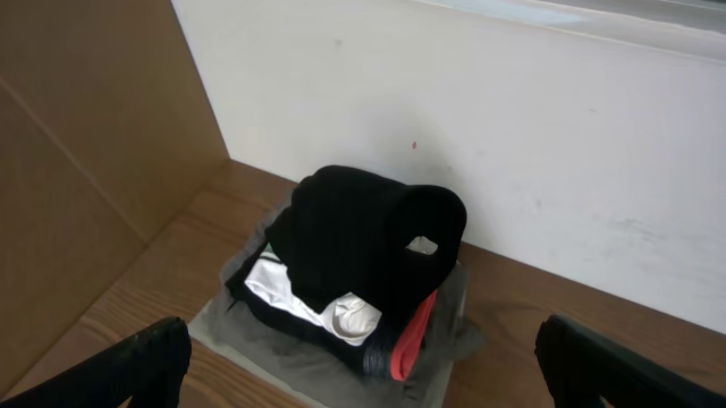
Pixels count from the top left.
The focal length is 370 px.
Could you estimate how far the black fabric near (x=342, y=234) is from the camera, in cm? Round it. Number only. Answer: 44
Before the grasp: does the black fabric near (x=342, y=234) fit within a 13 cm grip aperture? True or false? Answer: false
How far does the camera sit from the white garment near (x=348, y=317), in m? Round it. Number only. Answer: 0.43
